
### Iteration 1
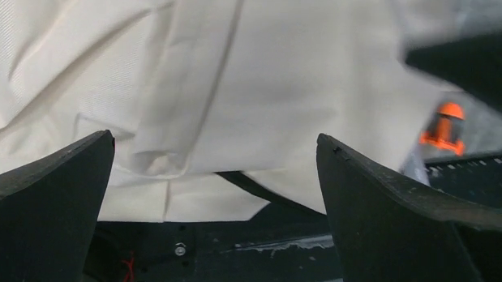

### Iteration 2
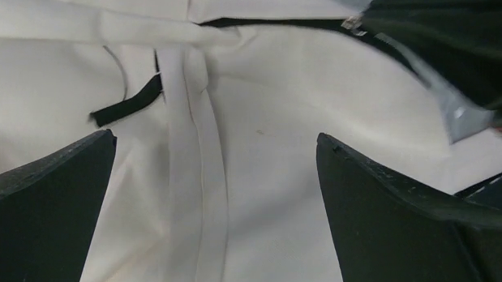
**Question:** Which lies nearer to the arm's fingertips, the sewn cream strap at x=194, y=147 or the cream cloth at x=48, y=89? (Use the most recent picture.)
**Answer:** the sewn cream strap

